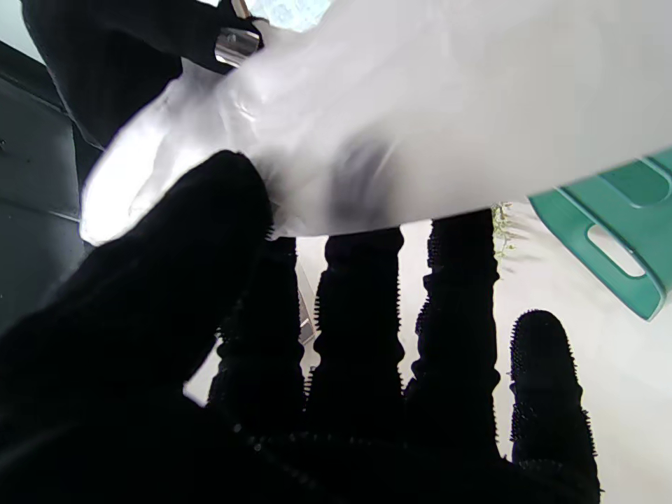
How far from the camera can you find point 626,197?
10.03 inches

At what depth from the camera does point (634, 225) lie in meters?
0.25

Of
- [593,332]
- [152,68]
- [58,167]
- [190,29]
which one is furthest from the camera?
[58,167]

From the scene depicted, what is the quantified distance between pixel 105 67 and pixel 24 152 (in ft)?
10.64

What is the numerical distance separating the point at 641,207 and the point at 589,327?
0.41 metres

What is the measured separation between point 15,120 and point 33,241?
99.8cm

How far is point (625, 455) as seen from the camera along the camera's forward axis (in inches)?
19.74

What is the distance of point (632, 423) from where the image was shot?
0.51 meters

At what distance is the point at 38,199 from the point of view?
8.215ft

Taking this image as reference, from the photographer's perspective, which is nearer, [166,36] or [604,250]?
[166,36]

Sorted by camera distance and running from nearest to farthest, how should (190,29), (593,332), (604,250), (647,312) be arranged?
(190,29) → (647,312) → (604,250) → (593,332)

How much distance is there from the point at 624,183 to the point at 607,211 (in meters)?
0.02

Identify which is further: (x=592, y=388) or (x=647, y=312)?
(x=592, y=388)

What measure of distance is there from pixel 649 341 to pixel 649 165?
1.325 feet

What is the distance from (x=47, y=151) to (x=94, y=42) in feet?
10.67

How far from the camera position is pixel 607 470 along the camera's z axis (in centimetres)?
50.6

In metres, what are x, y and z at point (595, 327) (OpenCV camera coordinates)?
(0.392, 0.115, 0.576)

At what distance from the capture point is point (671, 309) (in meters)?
0.53

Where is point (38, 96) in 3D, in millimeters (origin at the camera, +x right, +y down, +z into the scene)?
(-2269, -1181, 2891)

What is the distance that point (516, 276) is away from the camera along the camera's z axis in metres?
0.68

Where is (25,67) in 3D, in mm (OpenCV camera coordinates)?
(-2291, -1357, 2790)

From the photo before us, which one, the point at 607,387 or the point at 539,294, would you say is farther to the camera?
the point at 539,294

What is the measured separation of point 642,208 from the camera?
0.817 ft
